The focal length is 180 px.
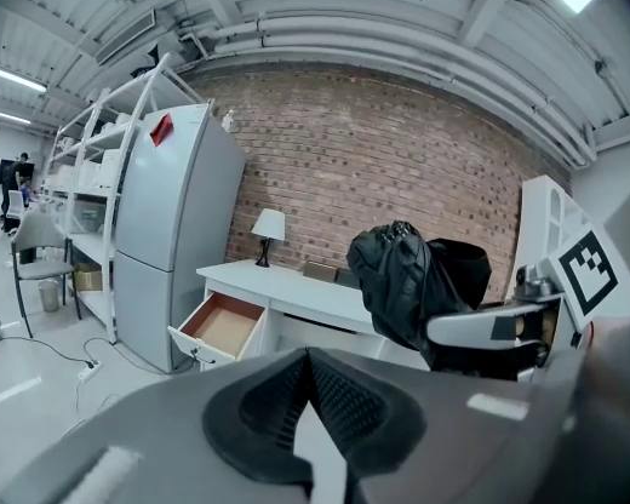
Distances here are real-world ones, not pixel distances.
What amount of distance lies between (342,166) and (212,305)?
1.221m

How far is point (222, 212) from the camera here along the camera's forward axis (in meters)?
1.124

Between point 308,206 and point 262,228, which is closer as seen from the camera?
point 262,228

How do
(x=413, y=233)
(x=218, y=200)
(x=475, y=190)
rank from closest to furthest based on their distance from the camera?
(x=413, y=233) < (x=218, y=200) < (x=475, y=190)

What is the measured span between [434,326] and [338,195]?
1229 mm

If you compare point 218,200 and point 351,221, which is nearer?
point 218,200

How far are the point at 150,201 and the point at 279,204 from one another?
816 millimetres

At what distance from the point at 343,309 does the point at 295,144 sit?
121.6cm

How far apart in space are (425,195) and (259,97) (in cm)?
159.3

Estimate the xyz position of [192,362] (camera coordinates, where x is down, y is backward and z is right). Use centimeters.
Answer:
(75.2, -97.6, -83.9)

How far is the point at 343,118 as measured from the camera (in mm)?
1244

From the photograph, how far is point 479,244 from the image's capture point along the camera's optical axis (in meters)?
1.195

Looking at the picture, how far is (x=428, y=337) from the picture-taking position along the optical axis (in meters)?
0.136

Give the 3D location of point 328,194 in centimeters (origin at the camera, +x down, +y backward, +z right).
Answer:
(-41.0, -127.1, 9.9)

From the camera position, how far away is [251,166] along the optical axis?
1.315m

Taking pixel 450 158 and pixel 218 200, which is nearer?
pixel 218 200

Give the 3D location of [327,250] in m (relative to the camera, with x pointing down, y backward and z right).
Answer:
(-0.013, -1.283, 0.090)

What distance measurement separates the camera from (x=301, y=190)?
128.7 cm

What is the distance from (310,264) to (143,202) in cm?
102.9

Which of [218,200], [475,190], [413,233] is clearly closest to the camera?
[413,233]

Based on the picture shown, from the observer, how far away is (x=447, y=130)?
118.6 centimetres

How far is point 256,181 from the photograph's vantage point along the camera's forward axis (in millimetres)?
1314

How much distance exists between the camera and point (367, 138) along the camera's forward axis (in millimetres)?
1235
